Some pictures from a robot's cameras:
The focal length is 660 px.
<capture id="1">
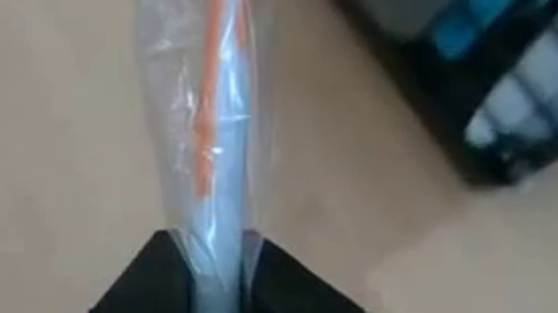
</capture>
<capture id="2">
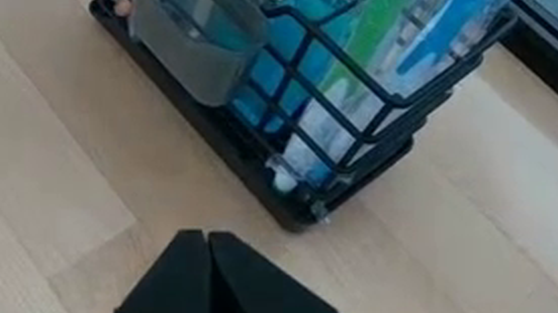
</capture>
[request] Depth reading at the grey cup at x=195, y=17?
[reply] 9.5 inches.
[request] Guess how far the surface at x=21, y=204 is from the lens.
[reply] 10.4 inches.
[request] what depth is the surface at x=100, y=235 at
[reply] 10.6 inches.
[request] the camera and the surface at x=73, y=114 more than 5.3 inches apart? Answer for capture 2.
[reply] Yes.
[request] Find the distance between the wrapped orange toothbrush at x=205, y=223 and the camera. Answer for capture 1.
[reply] 3.6 inches.
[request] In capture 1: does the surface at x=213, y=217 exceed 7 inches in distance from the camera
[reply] No.
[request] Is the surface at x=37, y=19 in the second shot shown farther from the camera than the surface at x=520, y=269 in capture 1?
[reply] Yes.
